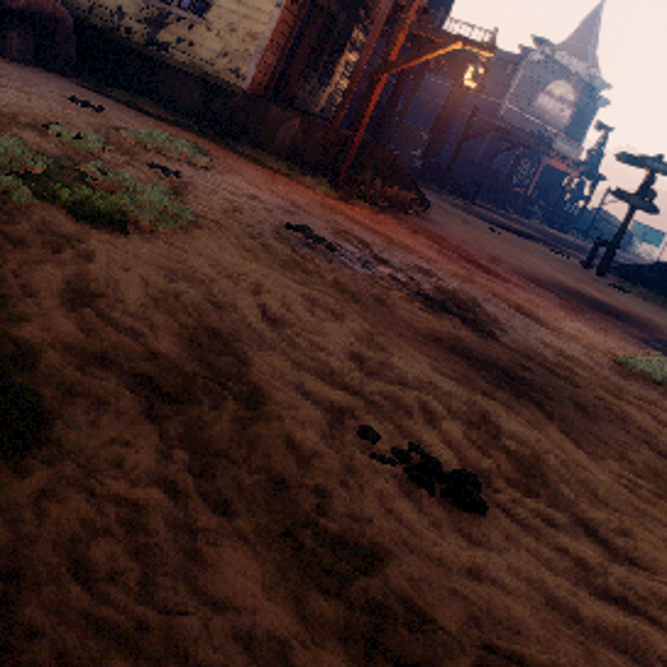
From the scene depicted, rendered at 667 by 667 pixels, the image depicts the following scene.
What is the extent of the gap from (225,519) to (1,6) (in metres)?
12.0

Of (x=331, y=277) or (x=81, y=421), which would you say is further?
(x=331, y=277)

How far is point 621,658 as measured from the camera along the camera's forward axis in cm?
306

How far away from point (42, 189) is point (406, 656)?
4.01 metres

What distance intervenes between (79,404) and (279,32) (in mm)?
12936

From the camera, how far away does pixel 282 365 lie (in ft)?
13.1

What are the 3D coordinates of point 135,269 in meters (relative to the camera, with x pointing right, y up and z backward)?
(-1.12, 0.35, -4.30)

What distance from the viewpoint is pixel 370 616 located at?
2470 millimetres

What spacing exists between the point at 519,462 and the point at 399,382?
2.40 feet

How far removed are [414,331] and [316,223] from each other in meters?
3.45

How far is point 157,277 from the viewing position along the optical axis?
14.4 feet

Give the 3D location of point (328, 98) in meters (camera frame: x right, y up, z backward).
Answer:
(-0.14, 6.48, -21.19)

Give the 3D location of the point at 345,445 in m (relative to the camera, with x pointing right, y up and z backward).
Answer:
(0.02, -0.44, -3.54)

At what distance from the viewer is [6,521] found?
1985 mm

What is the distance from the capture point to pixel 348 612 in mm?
2420

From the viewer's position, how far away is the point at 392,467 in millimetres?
3500

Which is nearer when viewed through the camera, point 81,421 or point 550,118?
point 81,421

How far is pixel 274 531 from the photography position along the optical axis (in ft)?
8.62

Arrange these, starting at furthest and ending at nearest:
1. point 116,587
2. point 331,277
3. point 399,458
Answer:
point 331,277
point 399,458
point 116,587

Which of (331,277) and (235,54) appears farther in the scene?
(235,54)

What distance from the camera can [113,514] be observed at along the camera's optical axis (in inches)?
88.2

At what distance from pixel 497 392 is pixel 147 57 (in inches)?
448

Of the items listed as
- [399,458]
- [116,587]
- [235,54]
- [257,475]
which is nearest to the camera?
[116,587]
